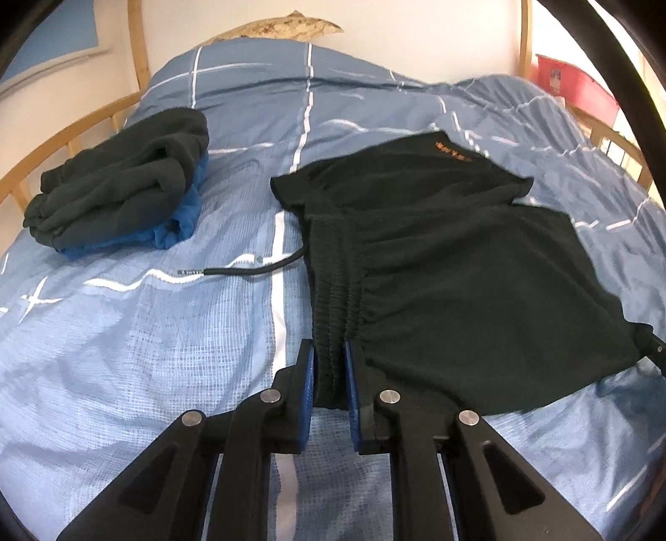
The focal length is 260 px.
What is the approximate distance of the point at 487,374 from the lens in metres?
0.12

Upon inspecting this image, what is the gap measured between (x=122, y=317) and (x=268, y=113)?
1.488 ft

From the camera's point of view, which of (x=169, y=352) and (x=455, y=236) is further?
(x=455, y=236)

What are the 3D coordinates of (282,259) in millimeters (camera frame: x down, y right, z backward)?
(-8, -36, -184)

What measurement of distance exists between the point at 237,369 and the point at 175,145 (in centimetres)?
20.3

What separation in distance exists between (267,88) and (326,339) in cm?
73.5

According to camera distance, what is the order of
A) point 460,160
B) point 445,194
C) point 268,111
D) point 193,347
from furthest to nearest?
1. point 268,111
2. point 460,160
3. point 445,194
4. point 193,347

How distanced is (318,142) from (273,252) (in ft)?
0.76

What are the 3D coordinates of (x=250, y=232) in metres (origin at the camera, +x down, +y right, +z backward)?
(-0.034, -0.072, -0.218)

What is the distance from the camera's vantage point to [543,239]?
184 mm

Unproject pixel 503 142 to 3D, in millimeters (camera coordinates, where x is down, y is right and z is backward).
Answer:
(-282, 370, -419)

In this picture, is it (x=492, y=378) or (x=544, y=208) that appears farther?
(x=544, y=208)

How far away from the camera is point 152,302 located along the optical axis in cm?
15.7

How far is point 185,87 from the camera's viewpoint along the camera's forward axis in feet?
1.67

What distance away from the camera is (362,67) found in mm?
681

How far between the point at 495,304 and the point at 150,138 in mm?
363

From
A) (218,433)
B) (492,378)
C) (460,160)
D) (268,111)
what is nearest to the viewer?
(218,433)

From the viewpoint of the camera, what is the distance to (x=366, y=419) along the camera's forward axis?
66mm

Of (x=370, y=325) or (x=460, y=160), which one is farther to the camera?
(x=460, y=160)

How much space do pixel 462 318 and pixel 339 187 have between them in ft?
0.52

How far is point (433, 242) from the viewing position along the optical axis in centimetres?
17.8

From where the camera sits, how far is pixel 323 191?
0.23 m

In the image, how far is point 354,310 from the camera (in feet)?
0.46
